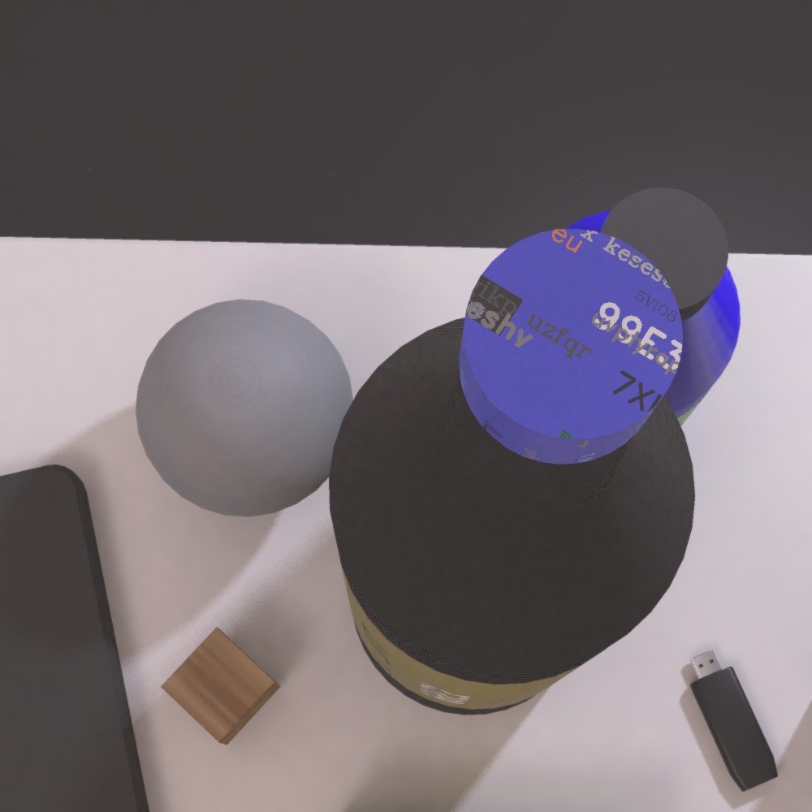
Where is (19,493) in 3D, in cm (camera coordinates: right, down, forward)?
(-12.3, 2.8, 50.5)

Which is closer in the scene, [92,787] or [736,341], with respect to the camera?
[736,341]

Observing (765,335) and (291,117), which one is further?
(291,117)

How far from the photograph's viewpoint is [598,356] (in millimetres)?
217

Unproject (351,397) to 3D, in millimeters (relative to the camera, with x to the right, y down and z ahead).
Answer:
(-17, -3, 485)

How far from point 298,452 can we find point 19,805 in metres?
0.138

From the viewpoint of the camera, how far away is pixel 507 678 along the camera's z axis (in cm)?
33.8

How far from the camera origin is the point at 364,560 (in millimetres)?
318

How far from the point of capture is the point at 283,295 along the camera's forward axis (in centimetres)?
53.4

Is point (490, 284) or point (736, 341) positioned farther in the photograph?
point (736, 341)

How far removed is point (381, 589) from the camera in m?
0.318

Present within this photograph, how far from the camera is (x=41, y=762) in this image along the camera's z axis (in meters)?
0.486

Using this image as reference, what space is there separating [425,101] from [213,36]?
6.96 inches

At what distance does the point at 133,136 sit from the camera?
4.088 feet

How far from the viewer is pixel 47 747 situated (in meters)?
0.487

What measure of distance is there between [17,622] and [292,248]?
152 millimetres

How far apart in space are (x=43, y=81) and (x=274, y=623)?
851 mm
